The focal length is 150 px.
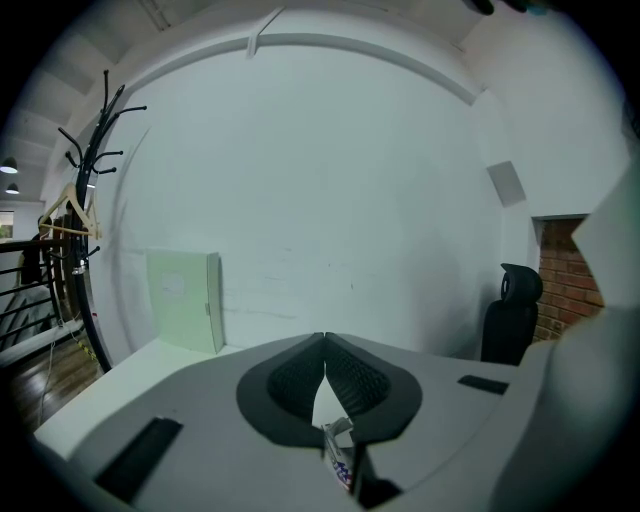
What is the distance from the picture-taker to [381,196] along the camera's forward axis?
1.419ft

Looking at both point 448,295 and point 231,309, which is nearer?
point 231,309

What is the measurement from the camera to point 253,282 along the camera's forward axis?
0.422 metres

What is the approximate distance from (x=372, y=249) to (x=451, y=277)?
363 mm

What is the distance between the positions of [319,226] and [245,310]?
0.342 m

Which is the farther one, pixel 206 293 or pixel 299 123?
pixel 299 123

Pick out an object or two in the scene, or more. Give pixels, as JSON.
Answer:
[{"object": "green folder", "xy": [180, 299]}]

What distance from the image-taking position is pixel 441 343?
492 millimetres

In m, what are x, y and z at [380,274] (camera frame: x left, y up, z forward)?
(-0.182, -0.054, 0.448)

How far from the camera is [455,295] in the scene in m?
0.482

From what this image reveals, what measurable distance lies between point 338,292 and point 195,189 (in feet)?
1.871

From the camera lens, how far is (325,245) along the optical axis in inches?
16.91

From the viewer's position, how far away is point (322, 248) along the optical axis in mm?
429

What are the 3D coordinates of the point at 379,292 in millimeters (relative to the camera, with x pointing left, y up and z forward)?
(-182, -112, 452)

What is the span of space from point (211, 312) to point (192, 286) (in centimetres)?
9.1

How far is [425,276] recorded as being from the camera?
1.519 ft

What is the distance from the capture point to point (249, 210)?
406 mm

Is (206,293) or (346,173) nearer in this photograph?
(206,293)
